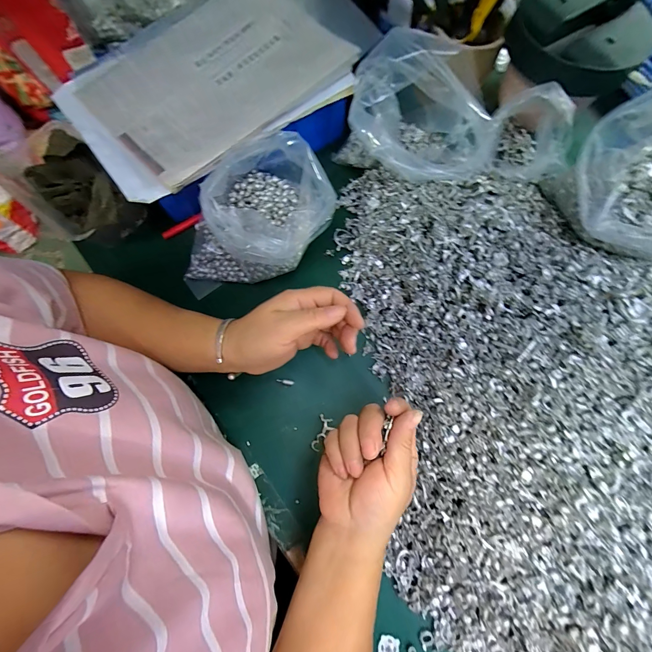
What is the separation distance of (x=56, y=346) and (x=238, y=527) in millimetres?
178

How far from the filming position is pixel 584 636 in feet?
0.75

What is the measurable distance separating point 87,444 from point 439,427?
28.8cm

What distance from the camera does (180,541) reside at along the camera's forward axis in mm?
196

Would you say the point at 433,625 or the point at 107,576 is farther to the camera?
the point at 433,625

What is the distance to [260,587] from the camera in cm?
22.4

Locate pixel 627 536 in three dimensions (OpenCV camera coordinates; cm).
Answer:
(22.7, 15.8, 23.6)

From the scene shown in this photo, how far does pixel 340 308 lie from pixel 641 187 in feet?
0.91

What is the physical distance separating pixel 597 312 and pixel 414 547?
28.0cm

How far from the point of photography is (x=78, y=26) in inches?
57.39

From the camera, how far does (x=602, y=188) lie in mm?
274

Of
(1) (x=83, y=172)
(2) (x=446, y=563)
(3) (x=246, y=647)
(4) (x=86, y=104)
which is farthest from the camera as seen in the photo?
(1) (x=83, y=172)

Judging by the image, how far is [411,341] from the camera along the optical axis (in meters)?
0.35

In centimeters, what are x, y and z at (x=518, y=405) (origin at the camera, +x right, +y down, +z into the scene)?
(17.9, 7.3, 29.1)

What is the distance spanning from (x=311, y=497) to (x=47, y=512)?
24.1 cm

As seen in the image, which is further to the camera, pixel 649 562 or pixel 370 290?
pixel 370 290

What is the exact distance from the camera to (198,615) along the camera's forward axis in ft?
0.57

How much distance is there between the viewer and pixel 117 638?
14.4 centimetres

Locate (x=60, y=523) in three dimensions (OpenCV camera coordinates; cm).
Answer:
(-12.1, 9.0, 14.5)

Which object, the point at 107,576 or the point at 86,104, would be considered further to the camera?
the point at 86,104

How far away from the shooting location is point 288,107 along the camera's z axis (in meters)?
0.35

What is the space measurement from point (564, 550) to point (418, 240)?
0.30 m

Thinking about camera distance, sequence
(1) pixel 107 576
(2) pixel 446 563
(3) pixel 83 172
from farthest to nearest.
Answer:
(3) pixel 83 172
(2) pixel 446 563
(1) pixel 107 576
